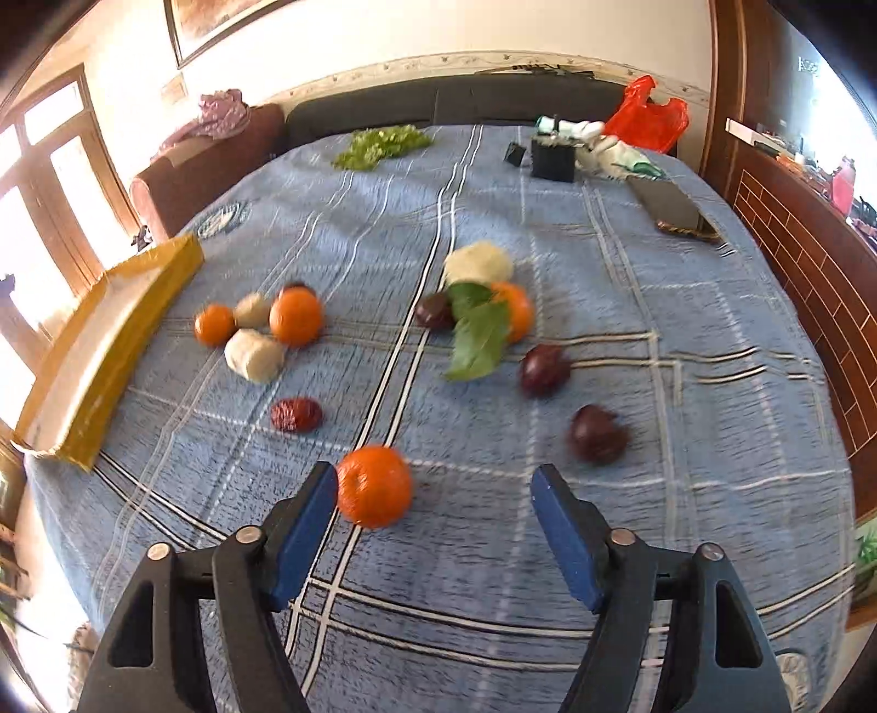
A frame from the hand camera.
Let's figure out how wide the red date at (296, 413) is. Give it in mm. A rough figure will do. Just the number.
Answer:
20
Check which of the red date at (296, 413) and the counter at (493, 539) is farther from the camera.
Answer:
red date
Depth-wise, the leafy orange at (516, 311) or the black box at (553, 158): which comes first?
Answer:
leafy orange
